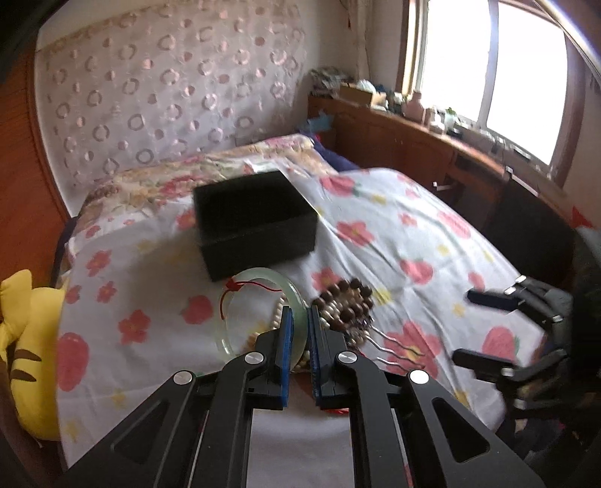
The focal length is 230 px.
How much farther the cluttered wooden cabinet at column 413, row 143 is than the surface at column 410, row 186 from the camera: eighty centimetres.
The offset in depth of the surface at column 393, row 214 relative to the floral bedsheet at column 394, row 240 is five centimetres.
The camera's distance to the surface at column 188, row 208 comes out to thirty-five centimetres.
